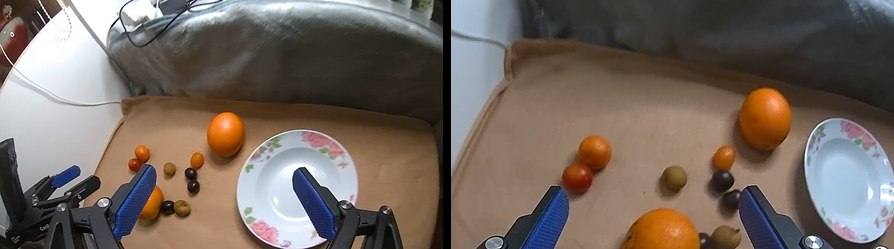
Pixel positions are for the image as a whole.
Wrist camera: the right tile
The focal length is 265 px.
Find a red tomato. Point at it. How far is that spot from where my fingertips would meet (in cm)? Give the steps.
Where the fingertips would meet: at (653, 188), depth ~ 13.1 cm
Red tomato: at (577, 178), depth ~ 26.2 cm
Forward = object depth - fingertip depth = 26.2 - 13.1 = 13.1 cm
Right of the fingertips ~ -7.9 cm
Down from the fingertips ~ 2.6 cm
Straight-line distance = sqrt(forward**2 + right**2 + down**2) = sqrt(13.1**2 + (-7.9)**2 + 2.6**2) = 15.5 cm
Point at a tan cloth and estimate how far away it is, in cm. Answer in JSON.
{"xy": [617, 100], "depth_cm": 34.5}
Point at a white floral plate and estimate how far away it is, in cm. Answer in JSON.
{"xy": [850, 179], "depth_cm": 29.0}
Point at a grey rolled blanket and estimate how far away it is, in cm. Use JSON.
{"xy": [724, 6], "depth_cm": 28.5}
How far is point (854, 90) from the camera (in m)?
0.34
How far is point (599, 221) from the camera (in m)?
0.26
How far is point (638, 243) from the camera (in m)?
0.20
